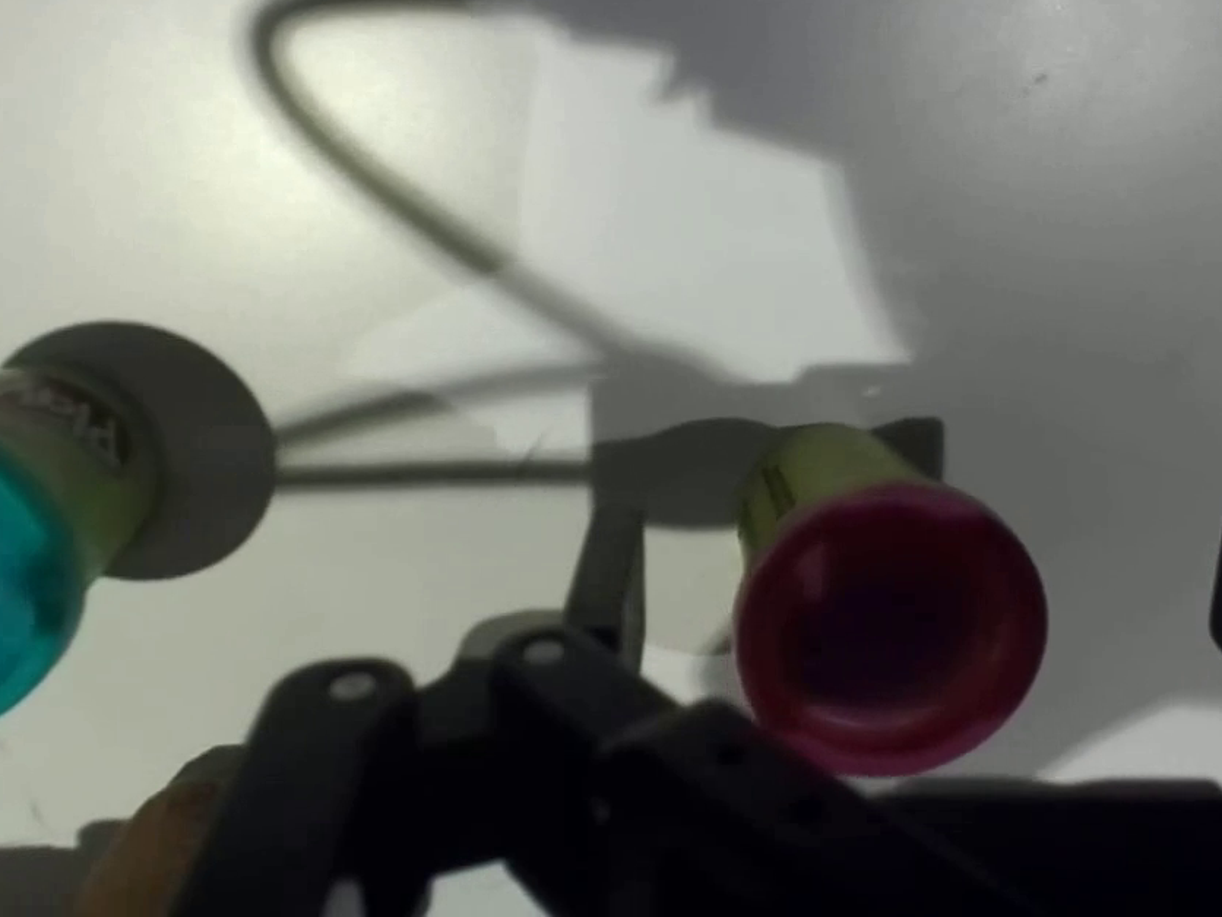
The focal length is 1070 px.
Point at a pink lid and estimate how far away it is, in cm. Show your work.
Position in the image: (893, 600)
Edge pixels: (742, 680), (1039, 581)
Apparent span = √((1039 - 742)² + (680 - 581)²) = 313 px
True span ≈ 5.0 cm
Depth = focal length · true span / apparent span = 1070 · 5.0 / 313 = 17.1 cm
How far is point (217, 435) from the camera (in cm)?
20.7
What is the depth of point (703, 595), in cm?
22.8
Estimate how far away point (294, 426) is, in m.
0.208
